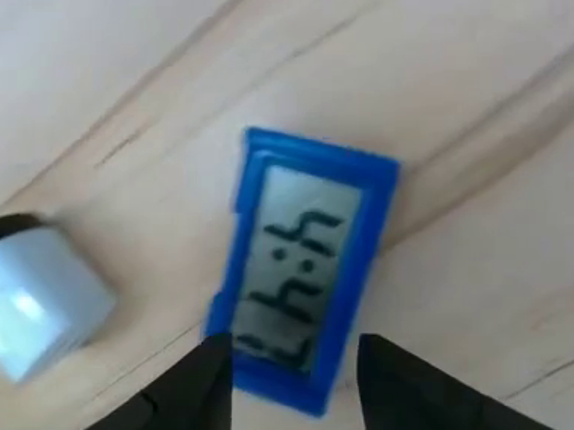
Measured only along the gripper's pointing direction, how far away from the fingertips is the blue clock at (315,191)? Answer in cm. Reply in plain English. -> In the pointing direction, the distance still to close between the jaws and the blue clock at (315,191) is 1.1 centimeters.
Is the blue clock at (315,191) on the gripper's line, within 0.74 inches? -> No
